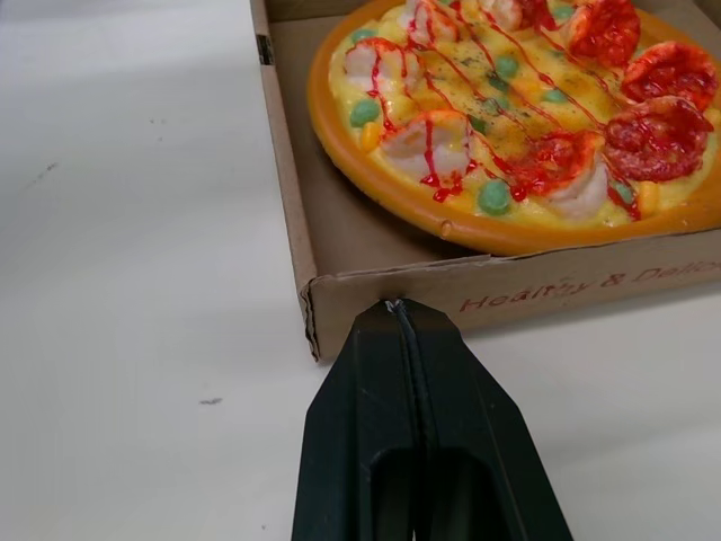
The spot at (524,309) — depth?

Around 12.9 cm.

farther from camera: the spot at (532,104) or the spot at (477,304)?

My answer is the spot at (532,104).

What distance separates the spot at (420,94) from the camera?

16.1 cm.

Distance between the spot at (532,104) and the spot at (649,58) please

Approximately 5.0 cm.

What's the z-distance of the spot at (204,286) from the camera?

The camera is 15.4 cm from the spot at (204,286).

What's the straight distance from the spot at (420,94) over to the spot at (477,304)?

Around 8.6 cm.

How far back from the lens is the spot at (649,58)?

Close to 16.4 cm.

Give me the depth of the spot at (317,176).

17.5 cm.

